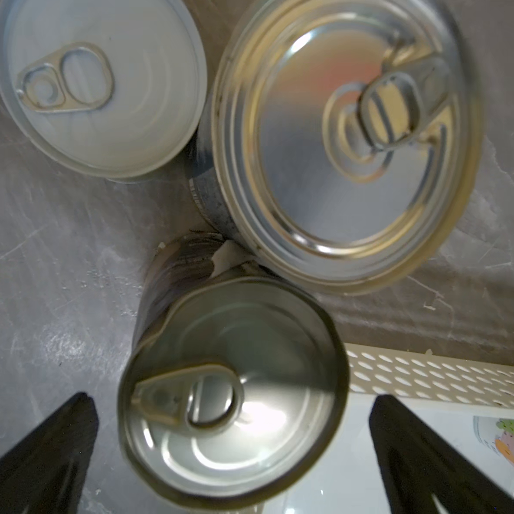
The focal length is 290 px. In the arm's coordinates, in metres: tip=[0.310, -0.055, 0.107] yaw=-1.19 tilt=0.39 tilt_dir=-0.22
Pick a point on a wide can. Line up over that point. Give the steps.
Wide can: at (345, 147)
Going straight down, the gripper lands at: (229, 410)
Gap right in the image: about 0.035 m
Gap up in the image: about 0.079 m
Image right, in the arm's axes = (cos(yaw), sin(yaw)) = (cos(-1.19), sin(-1.19)) = (0.372, -0.928)
Image up, in the arm's axes = (-sin(yaw), cos(yaw)) = (0.928, 0.372)
Move = gap right * image right + gap up * image up = 0.035 * (0.372, -0.928) + 0.079 * (0.928, 0.372) = (0.086, -0.003) m
Goal = tip + move = (0.310, -0.055) + (0.086, -0.003) = (0.396, -0.058) m
Length of the move = sqrt(0.086^2 + (-0.003)^2) = 0.086 m
Lined up already (within 0.02 m)? 0.086 >= 0.02, so no
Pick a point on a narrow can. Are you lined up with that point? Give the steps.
Narrow can: at (238, 354)
Going straight down, the gripper lands at: (229, 410)
Gap right in the image: about 0.002 m
Gap up in the image: about 0.021 m
Image right, in the arm's axes = (cos(yaw), sin(yaw)) = (cos(-1.19), sin(-1.19)) = (0.372, -0.928)
Image up, in the arm's axes = (-sin(yaw), cos(yaw)) = (0.928, 0.372)
Move = gap right * image right + gap up * image up = 0.002 * (0.372, -0.928) + 0.021 * (0.928, 0.372) = (0.020, 0.006) m
Goal = tip + move = (0.310, -0.055) + (0.020, 0.006) = (0.330, -0.049) m
Length of the move = sqrt(0.020^2 + 0.006^2) = 0.021 m
Lined up (within 0.02 m)? 0.021 >= 0.02, so no
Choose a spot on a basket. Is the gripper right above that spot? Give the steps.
Basket: at (440, 375)
Going straight down, the gripper lands at: (229, 410)
Gap right in the image: about 0.153 m
Gap up in the image: about -0.042 m (measured in the arm's xy plane; from this camera angle, the point appears above the landing spot)
Image right, in the arm's axes = (cos(yaw), sin(yaw)) = (cos(-1.19), sin(-1.19)) = (0.372, -0.928)
Image up, in the arm's axes = (-sin(yaw), cos(yaw)) = (0.928, 0.372)
Move = gap right * image right + gap up * image up = 0.153 * (0.372, -0.928) + (-0.042) * (0.928, 0.372) = (0.018, -0.158) m
Goal = tip + move = (0.310, -0.055) + (0.018, -0.158) = (0.328, -0.213) m
Length of the move = sqrt(0.018^2 + (-0.158)^2) = 0.159 m
Lined up (within 0.02 m)? 0.159 >= 0.02, so no
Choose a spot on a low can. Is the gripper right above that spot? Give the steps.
Low can: at (99, 83)
Going straight down, the gripper lands at: (229, 410)
Gap right in the image: about -0.041 m
Gap up in the image: about 0.106 m
Image right, in the arm's axes = (cos(yaw), sin(yaw)) = (cos(-1.19), sin(-1.19)) = (0.372, -0.928)
Image up, in the arm's axes = (-sin(yaw), cos(yaw)) = (0.928, 0.372)
Move = gap right * image right + gap up * image up = -0.041 * (0.372, -0.928) + 0.106 * (0.928, 0.372) = (0.083, 0.077) m
Goal = tip + move = (0.310, -0.055) + (0.083, 0.077) = (0.393, 0.022) m
Length of the move = sqrt(0.083^2 + 0.077^2) = 0.113 m
Lined up (within 0.02 m)? 0.113 >= 0.02, so no
